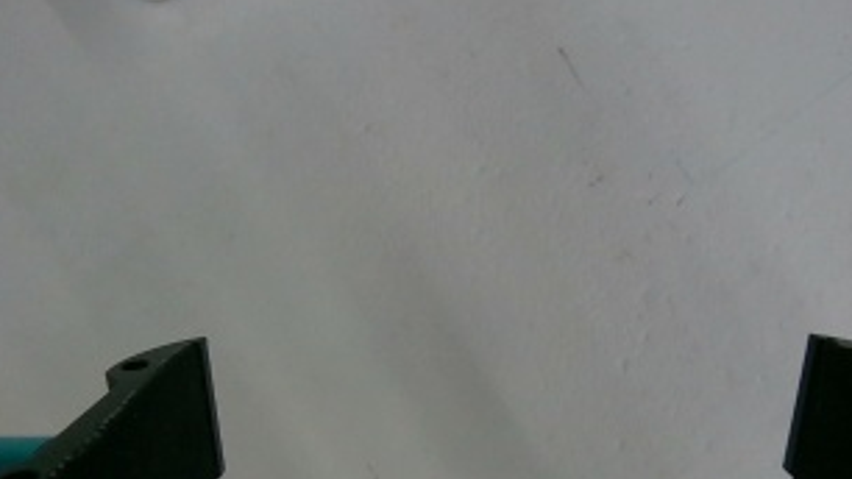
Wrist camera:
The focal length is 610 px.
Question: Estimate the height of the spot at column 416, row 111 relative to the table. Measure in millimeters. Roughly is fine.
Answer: 0

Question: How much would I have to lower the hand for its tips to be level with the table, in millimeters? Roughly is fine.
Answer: 93

